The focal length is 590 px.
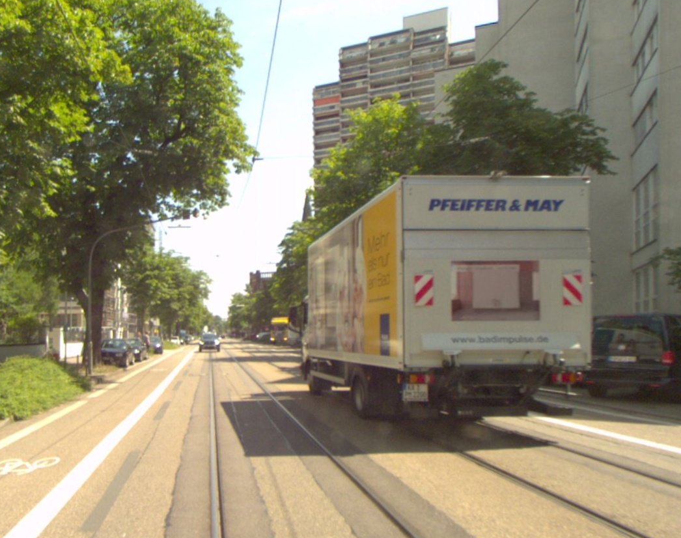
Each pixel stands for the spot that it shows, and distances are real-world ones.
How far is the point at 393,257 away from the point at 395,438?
285cm

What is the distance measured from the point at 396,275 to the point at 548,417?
2522mm

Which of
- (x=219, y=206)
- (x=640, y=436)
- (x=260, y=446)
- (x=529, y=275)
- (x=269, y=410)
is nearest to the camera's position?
(x=529, y=275)

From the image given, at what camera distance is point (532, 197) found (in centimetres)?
751

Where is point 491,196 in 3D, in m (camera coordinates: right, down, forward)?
(1.55, -0.77, 7.31)

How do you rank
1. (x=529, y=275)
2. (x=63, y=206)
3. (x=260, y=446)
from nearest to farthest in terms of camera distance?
(x=529, y=275), (x=260, y=446), (x=63, y=206)

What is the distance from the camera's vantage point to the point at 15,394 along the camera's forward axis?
38.0 feet

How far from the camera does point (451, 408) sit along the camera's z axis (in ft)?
23.7

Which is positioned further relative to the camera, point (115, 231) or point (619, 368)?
point (115, 231)

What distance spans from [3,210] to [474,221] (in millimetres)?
8449

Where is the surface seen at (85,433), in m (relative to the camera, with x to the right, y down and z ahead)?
(-4.52, 2.86, 9.51)

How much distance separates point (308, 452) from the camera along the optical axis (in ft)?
26.1

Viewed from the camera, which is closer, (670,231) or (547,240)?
(547,240)

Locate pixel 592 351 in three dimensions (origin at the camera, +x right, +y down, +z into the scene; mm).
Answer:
(2689, 969, 7419)

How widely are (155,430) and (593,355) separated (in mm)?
6602

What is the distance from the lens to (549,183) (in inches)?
299

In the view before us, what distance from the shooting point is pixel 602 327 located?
7.55 metres

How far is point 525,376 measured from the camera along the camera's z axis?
724cm

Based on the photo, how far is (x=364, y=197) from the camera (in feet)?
138

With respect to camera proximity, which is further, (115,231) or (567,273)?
(115,231)

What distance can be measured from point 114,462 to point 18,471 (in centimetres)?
124

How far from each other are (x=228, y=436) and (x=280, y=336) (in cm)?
6994

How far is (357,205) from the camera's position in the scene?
38.6m
